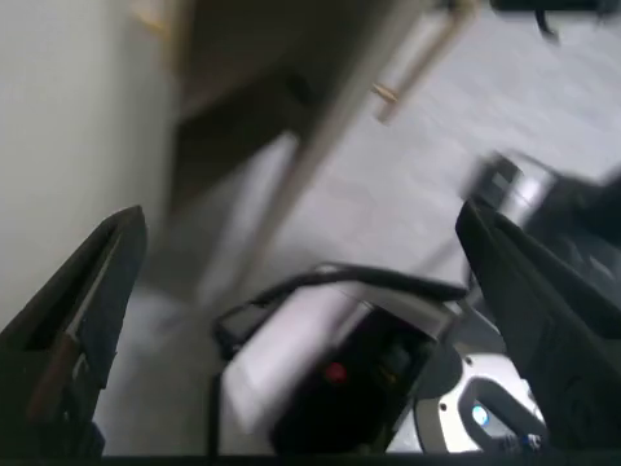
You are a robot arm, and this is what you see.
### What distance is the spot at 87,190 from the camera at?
15.8 in.

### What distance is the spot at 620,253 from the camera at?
20.8 in.

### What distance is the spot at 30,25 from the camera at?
8.7 in.

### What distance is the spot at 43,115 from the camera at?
11.0 in.

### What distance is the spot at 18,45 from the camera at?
8.8 in.

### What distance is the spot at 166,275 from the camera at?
31.7 in.

